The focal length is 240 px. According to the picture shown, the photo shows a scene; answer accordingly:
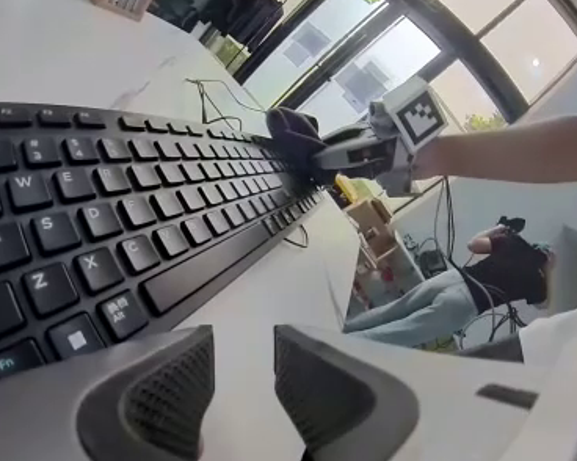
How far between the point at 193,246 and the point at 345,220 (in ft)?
1.34

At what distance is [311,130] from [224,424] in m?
0.33

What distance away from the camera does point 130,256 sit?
0.245 ft

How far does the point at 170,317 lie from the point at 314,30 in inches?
131.53

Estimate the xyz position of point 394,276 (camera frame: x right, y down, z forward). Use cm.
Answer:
(89.5, 39.3, 196.2)

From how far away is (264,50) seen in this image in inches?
98.34

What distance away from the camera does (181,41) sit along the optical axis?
370 mm

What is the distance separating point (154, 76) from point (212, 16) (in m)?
3.12

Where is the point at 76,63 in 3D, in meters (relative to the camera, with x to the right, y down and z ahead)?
(-0.174, -0.142, 0.119)

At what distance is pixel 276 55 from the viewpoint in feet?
8.31

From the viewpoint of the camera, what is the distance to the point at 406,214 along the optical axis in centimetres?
239.9

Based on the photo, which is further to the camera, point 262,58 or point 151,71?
point 262,58

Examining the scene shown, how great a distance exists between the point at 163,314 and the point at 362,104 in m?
2.93

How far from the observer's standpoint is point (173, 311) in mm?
83

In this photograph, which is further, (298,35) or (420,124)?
(298,35)

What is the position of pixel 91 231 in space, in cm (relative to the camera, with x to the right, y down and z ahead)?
(-6.8, 0.2, 6.5)

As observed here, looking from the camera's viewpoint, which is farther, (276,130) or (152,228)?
(276,130)

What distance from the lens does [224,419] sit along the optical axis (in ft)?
0.32

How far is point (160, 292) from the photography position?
79 millimetres

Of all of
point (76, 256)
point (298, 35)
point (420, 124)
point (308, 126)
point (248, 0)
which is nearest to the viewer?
point (76, 256)

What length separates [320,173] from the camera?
1.125 feet

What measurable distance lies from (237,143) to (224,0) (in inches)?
126.26

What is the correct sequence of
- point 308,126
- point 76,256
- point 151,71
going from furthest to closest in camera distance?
point 308,126
point 151,71
point 76,256
